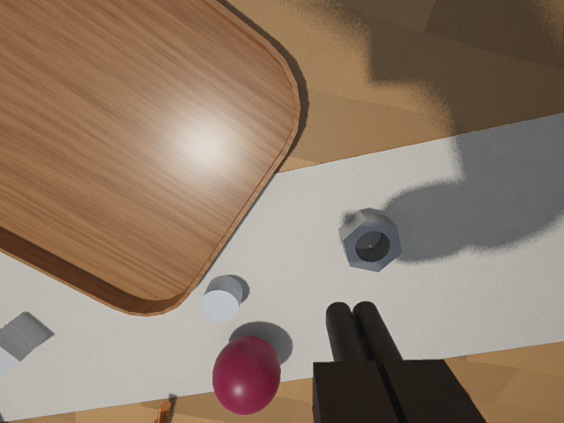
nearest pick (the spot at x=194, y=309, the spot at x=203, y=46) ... The spot at x=203, y=46.
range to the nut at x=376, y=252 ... 8.4 inches.
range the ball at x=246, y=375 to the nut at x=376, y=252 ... 5.3 inches.
